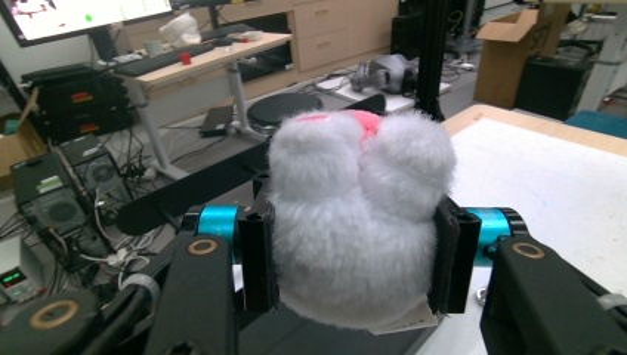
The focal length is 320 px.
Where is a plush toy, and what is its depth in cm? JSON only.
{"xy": [363, 166], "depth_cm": 8.0}
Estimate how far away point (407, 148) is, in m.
0.077
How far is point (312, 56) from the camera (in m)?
2.899
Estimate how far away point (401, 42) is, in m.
3.050
